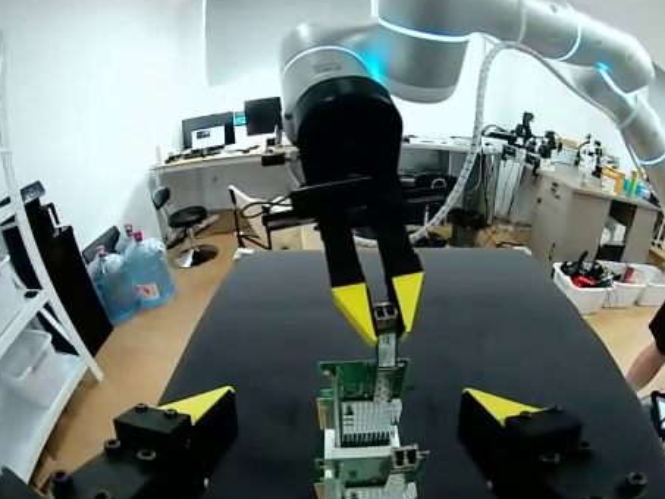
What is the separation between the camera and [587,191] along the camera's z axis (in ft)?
4.492

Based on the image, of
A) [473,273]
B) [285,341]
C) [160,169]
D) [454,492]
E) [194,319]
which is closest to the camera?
[454,492]

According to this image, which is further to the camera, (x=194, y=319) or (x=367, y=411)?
(x=194, y=319)

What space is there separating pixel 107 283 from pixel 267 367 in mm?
1702

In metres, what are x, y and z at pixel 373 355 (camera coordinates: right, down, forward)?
(0.056, 0.145, 0.403)

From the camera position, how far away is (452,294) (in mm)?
517

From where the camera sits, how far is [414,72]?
27.4cm

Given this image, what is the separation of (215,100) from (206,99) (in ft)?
0.334

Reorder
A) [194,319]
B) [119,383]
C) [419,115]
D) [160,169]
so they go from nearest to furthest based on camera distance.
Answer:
[119,383], [194,319], [160,169], [419,115]

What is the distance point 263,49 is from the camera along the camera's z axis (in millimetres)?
2454

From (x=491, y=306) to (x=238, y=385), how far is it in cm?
42.4

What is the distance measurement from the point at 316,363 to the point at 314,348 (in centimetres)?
2.8

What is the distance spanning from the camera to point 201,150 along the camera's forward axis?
2619 mm

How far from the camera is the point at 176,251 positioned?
2462mm

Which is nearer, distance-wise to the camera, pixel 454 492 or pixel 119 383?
pixel 454 492

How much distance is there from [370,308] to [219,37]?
3305 millimetres

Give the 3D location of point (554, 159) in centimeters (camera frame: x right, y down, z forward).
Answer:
(158.7, -70.4, 175.6)

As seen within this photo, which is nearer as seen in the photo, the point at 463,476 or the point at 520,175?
the point at 463,476

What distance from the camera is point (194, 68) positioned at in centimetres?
251.7

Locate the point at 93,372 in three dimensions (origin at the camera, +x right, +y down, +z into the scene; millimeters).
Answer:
(-1250, 586, 1143)

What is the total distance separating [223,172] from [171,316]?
1747 millimetres

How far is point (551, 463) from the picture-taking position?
0.047 m

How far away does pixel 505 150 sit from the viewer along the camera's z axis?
217.3 cm
